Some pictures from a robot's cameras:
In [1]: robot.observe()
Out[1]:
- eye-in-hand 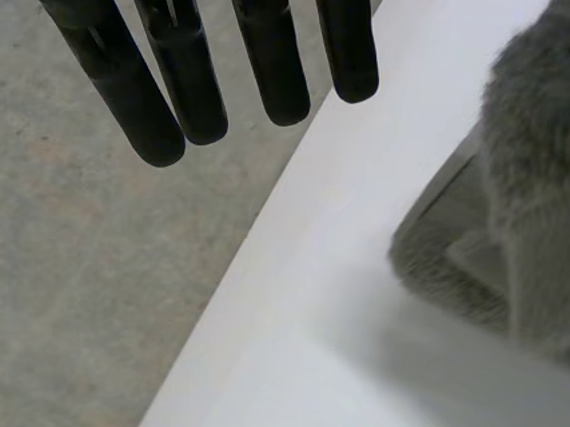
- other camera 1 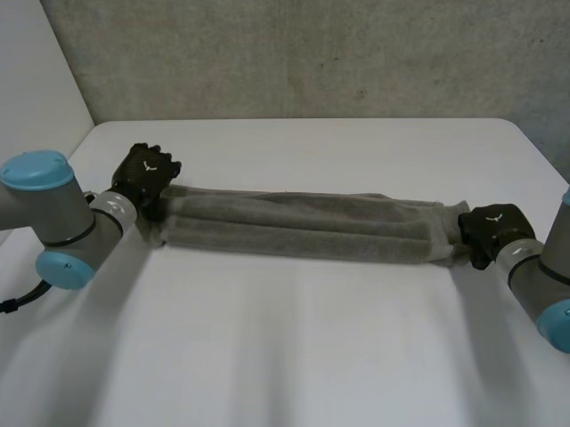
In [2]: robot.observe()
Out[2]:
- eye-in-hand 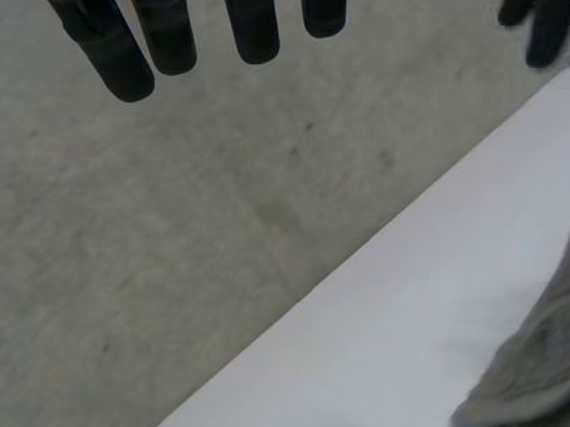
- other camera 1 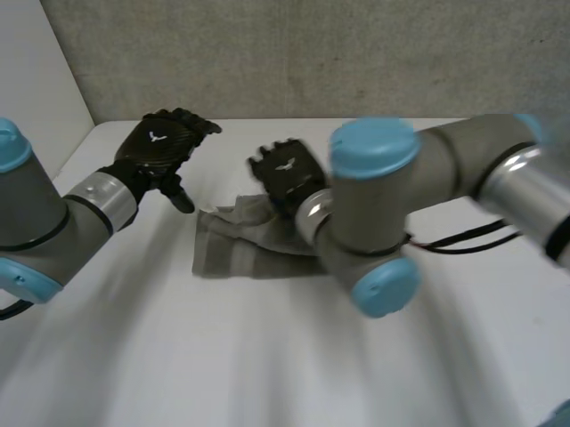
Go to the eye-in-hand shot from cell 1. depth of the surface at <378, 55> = 0.48m.
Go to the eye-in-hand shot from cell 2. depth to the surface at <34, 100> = 0.55m.
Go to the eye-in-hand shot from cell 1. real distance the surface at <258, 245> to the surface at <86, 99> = 0.20m.
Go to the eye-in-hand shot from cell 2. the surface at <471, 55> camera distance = 0.81m.
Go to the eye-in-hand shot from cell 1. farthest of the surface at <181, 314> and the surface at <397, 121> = The surface at <181, 314>.
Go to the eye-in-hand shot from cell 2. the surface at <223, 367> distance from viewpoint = 0.61m.
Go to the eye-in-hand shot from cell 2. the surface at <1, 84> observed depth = 0.54m.
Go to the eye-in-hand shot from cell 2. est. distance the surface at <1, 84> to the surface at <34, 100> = 0.03m.
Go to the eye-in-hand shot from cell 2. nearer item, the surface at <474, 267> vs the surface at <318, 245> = The surface at <474, 267>.
